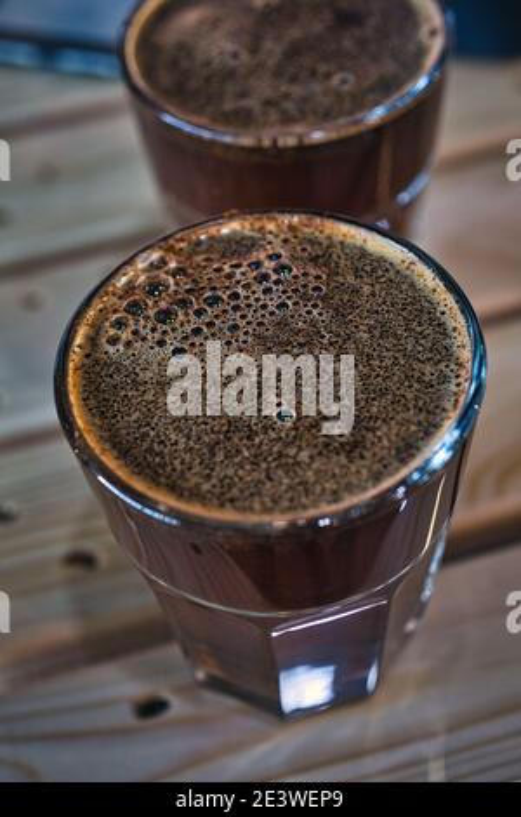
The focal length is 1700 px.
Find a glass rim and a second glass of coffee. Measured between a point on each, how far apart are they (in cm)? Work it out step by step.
Glass rim: pixel (308, 515), depth: about 33.0 cm
Second glass of coffee: pixel (278, 442), depth: about 34.6 cm
Offset in the image plane: about 1.5 cm
Depth offset = 34.6 - 33.0 = 1.6 cm
Total distance = sqrt(offset in the image plane^2 + depth offset^2) = sqrt(1.5^2 + 1.6^2) = 2.2 cm
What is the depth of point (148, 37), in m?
0.46
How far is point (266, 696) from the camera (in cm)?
40.4
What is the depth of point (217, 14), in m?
0.47
